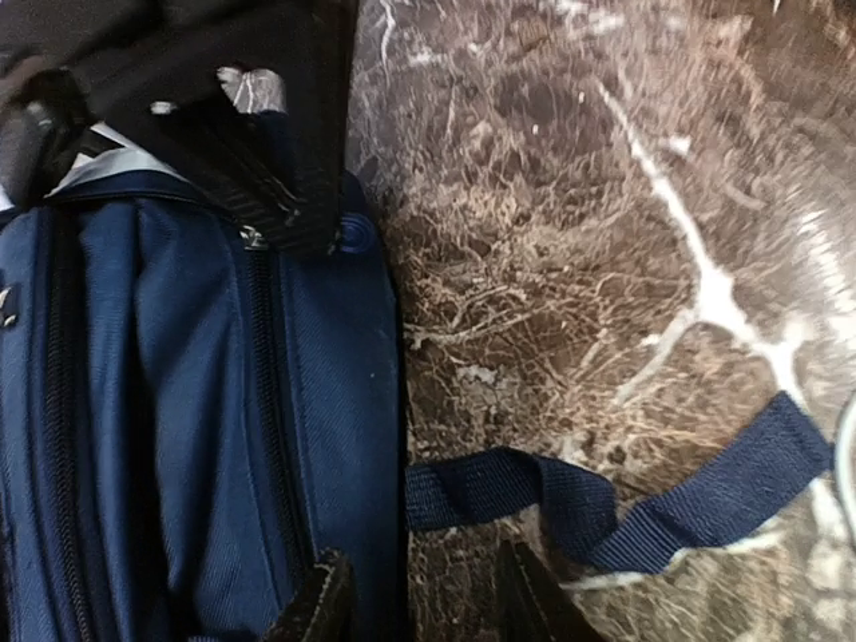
To line up with the student bag seen at x=174, y=401, should the gripper slide right or left? Answer: left
Is my hand over to the left of the zipper seen at x=261, y=401? Reply YES or NO. Answer: NO.
which direction does the loose navy strap seen at x=582, y=512 need to be dragged to reach the student bag seen at x=174, y=401, right or left? Answer: left
Ignoring left and right, is the loose navy strap seen at x=582, y=512 up or down from the zipper seen at x=261, y=401 in the picture? Answer: down
The student bag seen at x=174, y=401 won't move. To reach it, does the loose navy strap seen at x=582, y=512 go up or down in the image? Answer: up
